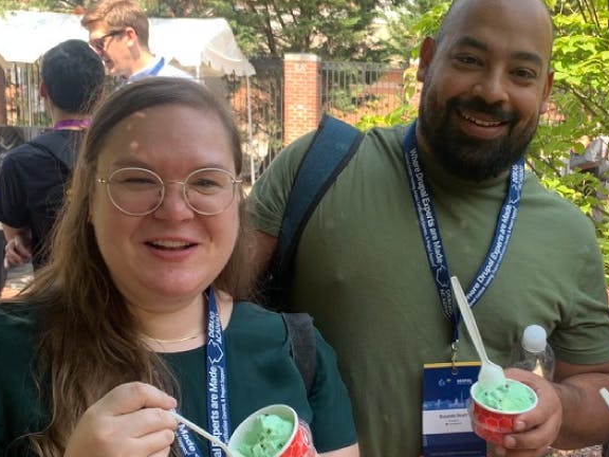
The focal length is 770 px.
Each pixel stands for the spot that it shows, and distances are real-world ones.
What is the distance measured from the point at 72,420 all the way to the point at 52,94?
10.4 ft

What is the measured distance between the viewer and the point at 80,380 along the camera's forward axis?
1448 mm

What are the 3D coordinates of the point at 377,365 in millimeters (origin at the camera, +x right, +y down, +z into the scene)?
(186, 345, 1925)

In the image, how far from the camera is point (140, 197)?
4.86 feet

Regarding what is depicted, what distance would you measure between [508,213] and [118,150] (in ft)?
3.40

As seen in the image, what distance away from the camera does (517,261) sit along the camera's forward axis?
1968 millimetres

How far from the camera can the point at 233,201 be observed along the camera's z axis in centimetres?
156

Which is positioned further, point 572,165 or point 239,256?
point 572,165

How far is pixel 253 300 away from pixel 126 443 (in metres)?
0.63

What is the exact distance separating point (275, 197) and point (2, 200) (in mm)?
2542

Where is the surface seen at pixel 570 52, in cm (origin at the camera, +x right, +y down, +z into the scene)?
(131, -87, 368)

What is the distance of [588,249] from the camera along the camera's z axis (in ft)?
6.79

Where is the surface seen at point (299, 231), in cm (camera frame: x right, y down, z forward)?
(-1, 1, 201)

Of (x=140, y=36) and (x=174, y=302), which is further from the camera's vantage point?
(x=140, y=36)

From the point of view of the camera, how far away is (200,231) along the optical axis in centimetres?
151

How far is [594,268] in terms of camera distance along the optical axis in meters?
2.08

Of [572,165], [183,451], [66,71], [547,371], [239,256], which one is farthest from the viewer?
[572,165]

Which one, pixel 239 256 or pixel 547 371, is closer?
pixel 239 256

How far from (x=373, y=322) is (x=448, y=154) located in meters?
0.49

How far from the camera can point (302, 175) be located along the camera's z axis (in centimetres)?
205

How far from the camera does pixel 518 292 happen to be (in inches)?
76.5

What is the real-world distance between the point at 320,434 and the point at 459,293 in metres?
0.49

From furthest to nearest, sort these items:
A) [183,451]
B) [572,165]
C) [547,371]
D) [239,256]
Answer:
[572,165] → [547,371] → [239,256] → [183,451]
